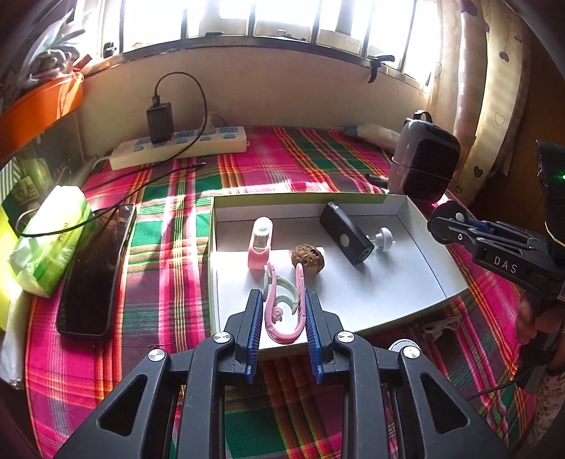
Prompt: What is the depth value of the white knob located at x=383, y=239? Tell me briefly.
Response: Depth: 8.3in.

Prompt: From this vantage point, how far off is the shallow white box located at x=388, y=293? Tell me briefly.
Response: About 7.5in from the camera.

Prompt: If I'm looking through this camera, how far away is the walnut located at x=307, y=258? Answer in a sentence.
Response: That's 7.0in.

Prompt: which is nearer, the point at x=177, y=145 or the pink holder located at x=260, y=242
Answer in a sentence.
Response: The pink holder located at x=260, y=242 sits closer.

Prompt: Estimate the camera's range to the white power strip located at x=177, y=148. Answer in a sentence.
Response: The white power strip located at x=177, y=148 sits about 12.1in away.

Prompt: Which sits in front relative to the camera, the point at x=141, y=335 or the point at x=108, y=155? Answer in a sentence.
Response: The point at x=141, y=335 is closest.

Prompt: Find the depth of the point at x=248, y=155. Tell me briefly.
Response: Somewhere near 13.5in.

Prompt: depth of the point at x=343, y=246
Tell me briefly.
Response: Roughly 8.3in from the viewpoint.

